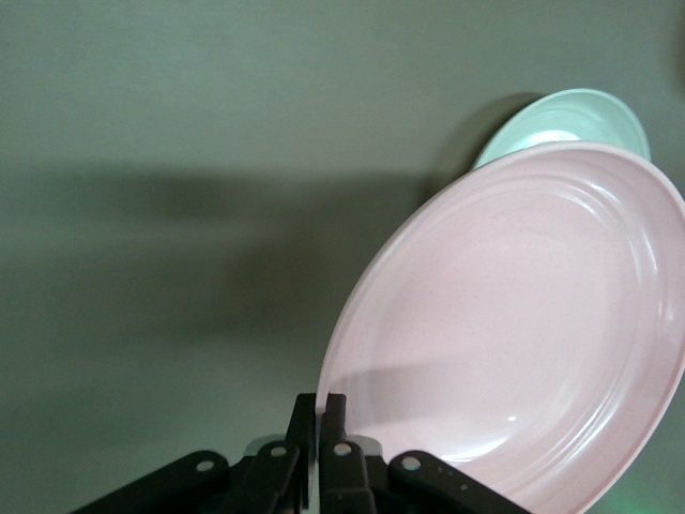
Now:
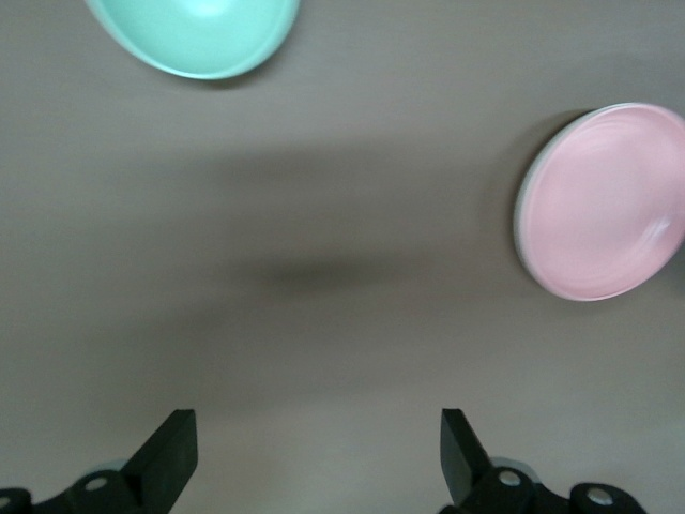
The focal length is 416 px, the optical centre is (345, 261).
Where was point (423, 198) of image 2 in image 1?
[338, 174]
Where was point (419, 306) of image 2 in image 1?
[322, 324]
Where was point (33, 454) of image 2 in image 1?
out of view
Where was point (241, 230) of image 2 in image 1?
[53, 184]
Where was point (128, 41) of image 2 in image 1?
out of view
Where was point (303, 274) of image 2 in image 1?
[155, 264]
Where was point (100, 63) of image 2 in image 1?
out of view
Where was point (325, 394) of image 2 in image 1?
[181, 443]
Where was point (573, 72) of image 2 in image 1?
[531, 43]
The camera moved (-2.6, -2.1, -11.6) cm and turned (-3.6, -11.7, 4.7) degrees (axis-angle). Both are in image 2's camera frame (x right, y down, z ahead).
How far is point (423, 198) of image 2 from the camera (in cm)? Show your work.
Match in image 1: (338, 174)
Lens distortion: small
With the camera's turn undone = (338, 174) rotated by (3.6, 11.7, -4.7) degrees = (416, 142)
Disparity in y = 142 - 198 = -56 px
Pixels from centre = 142 - 261 = -119 px
Depth = (focal length * move down - pixels from centre * move ahead) / disparity = (416 * (-2.1) - (-119) * (-11.6)) / (-56) = (-873.6 - 1380.4) / (-56) = -2254 / (-56) = 40.2 cm
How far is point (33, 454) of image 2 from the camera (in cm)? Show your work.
Match in image 1: out of view, so can't triangulate
Depth ≈ 43.5 cm
